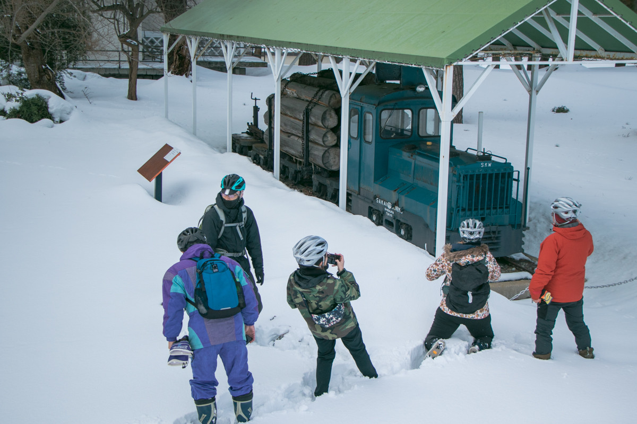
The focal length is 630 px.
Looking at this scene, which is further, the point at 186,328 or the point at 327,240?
the point at 327,240

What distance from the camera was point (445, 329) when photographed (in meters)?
5.93

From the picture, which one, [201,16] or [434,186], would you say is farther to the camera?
[201,16]

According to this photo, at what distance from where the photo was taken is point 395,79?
12.8 metres

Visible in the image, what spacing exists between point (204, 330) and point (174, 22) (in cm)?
1742

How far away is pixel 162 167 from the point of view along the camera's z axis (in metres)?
11.0

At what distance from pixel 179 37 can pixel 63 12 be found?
169 inches

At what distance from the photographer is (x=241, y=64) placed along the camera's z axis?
3572 centimetres

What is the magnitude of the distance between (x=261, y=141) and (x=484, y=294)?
1233 centimetres

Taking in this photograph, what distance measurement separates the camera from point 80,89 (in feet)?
87.5

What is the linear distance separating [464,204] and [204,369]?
6074mm

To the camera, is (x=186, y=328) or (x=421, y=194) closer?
(x=186, y=328)

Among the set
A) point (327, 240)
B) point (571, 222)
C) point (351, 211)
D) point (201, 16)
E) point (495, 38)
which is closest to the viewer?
point (571, 222)

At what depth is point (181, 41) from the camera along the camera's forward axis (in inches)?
1120

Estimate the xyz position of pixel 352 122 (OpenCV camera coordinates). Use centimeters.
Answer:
(65, -170, 1199)

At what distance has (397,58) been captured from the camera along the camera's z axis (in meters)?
8.48

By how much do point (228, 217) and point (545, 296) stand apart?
9.78 ft

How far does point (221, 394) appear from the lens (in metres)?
5.17

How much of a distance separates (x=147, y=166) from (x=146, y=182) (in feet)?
4.76

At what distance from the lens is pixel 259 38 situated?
1334 centimetres

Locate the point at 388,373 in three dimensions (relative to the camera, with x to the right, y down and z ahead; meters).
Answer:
(0.63, 1.46, 5.69)

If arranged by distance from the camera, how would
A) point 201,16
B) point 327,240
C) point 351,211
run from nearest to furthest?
point 327,240 → point 351,211 → point 201,16

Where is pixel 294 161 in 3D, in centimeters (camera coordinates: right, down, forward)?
(-56, -120, 1499)
